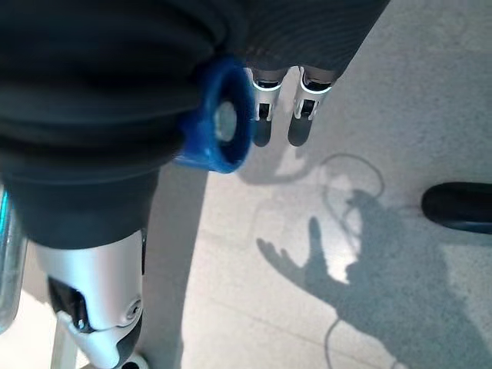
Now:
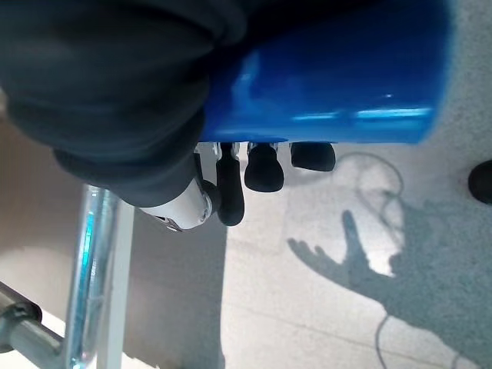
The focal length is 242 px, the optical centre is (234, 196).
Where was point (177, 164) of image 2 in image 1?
on the gripper
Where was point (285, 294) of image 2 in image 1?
[246, 288]
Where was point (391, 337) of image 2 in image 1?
[337, 336]
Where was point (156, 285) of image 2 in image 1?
hidden
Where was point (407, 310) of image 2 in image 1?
[353, 313]
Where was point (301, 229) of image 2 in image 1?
[268, 228]
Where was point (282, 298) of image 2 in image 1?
[243, 291]
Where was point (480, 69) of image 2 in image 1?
[448, 97]
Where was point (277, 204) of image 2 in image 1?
[249, 201]
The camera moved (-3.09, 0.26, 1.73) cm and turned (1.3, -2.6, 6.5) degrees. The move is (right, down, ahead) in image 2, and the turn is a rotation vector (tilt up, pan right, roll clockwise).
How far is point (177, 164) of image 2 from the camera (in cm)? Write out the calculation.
Match in image 1: it moves with the camera, so can't triangulate
Estimated depth ~ 6.7 cm
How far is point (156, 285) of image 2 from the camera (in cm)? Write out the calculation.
Match in image 1: hidden, so can't triangulate
Estimated depth ~ 64.1 cm
